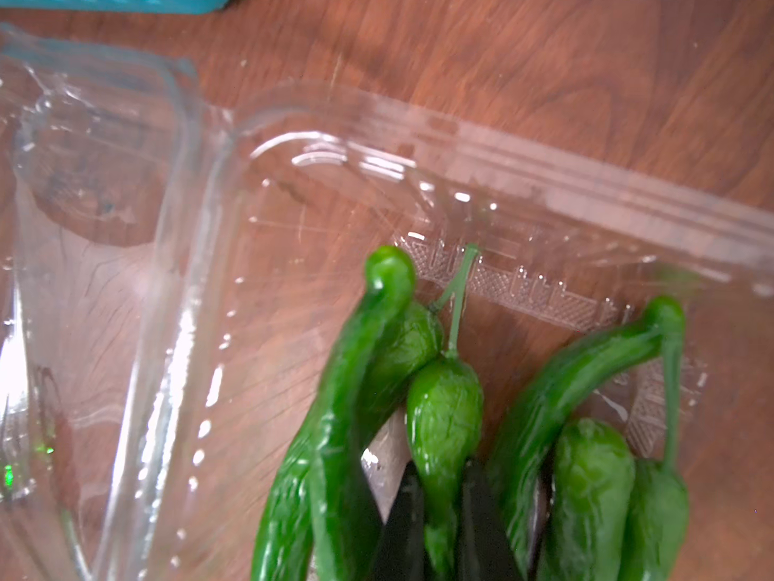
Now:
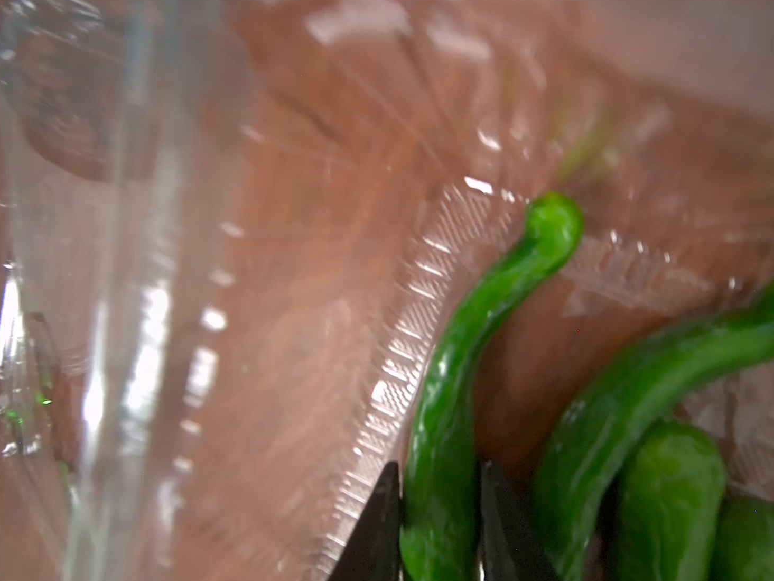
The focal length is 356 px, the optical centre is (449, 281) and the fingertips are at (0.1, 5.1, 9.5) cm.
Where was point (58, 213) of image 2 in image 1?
[61, 271]
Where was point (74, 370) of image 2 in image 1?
[82, 423]
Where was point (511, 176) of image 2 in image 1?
[443, 227]
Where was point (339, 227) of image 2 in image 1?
[310, 272]
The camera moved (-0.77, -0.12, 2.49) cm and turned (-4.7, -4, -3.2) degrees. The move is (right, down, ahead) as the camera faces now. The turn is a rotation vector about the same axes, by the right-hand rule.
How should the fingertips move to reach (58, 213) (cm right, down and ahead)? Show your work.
In image 1: (61, 271)
Lens distortion: small
With the camera's turn undone = (61, 271) rotated by (4.7, 4, 3.2) degrees = (111, 224)
Disparity in x = 111 - 58 = 53 px
Pixels from centre = 111 - 449 = -338 px
Depth = (focal length * move right - pixels from centre * move ahead) / disparity = (356 * (-0.77) - (-338) * 2.49) / 53 = (-274.12 - (-841.62)) / 53 = 567.5 / 53 = 10.7 cm
Right of the camera ≈ -11.8 cm
Down from the camera ≈ -1.9 cm
Offset = (right, down, depth) - fingertips = (-11.8, -1.9, 10.7) - (0.1, 5.1, 9.5) = (-11.9, -7.0, 1.2) cm
Is that point where the fingertips would close? no
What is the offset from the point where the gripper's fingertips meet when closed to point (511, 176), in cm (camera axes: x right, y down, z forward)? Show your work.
In image 1: (443, 227)
Lens distortion: small
With the camera's turn undone = (443, 227) rotated by (4.7, 4, 3.2) degrees = (472, 197)
Disparity in x = 472 - 511 = -39 px
Pixels from centre = 472 - 449 = 23 px
Depth = (focal length * move right - pixels from centre * move ahead) / disparity = (356 * (-0.77) - 23 * 2.49) / (-39) = (-274.12 - 57.27) / (-39) = -331.39 / (-39) = 8.5 cm
Right of the camera ≈ 1.5 cm
Down from the camera ≈ -2.3 cm
Offset = (right, down, depth) - fingertips = (1.5, -2.3, 8.5) - (0.1, 5.1, 9.5) = (1.4, -7.4, -1.0) cm
Is that point where the fingertips would close? no
